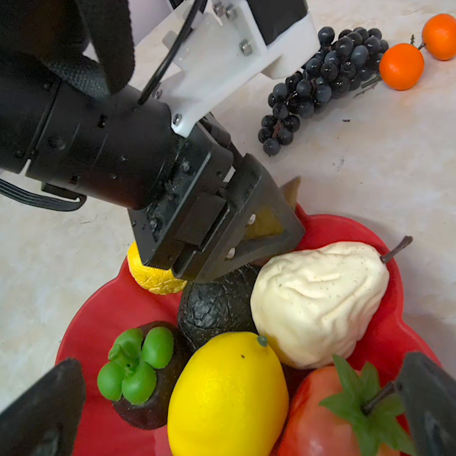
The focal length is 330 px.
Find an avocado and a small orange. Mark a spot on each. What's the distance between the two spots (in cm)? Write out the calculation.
Avocado: pixel (216, 302), depth ≈ 22.3 cm
Small orange: pixel (441, 35), depth ≈ 33.5 cm
Difference in the image plane ≈ 31.0 cm
Depth difference = 33.5 - 22.3 = 11.2 cm
Total distance = sqrt(difference in the image plane^2 + depth difference^2) = sqrt(31.0^2 + 11.2^2) = 33.0 cm
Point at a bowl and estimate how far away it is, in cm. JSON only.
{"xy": [118, 453], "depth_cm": 22.4}
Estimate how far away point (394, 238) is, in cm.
26.1
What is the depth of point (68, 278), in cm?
36.7
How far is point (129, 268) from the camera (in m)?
0.275
